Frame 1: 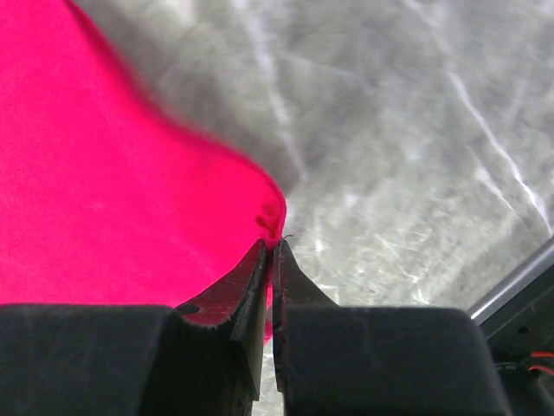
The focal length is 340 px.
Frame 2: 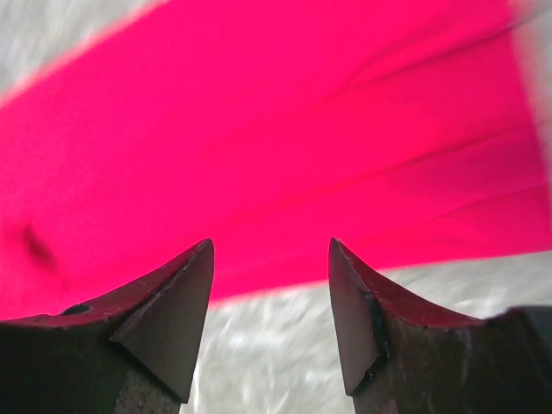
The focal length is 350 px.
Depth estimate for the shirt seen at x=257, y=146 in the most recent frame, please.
The camera is 24.9 centimetres from the shirt seen at x=257, y=146 in the most recent frame.
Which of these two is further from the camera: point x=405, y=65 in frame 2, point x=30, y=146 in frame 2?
I'd go with point x=30, y=146 in frame 2.
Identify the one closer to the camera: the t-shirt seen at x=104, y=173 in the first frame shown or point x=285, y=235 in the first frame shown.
The t-shirt seen at x=104, y=173 in the first frame shown is the nearer one.
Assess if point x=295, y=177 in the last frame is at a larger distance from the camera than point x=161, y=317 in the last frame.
Yep.
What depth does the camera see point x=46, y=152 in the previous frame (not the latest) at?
15.0 centimetres or so.
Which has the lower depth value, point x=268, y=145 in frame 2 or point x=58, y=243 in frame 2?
Point x=268, y=145 in frame 2 is closest.
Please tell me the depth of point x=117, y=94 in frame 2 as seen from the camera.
Depth: 26.9 centimetres.
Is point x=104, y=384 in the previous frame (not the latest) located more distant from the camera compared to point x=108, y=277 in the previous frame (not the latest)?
Nope.
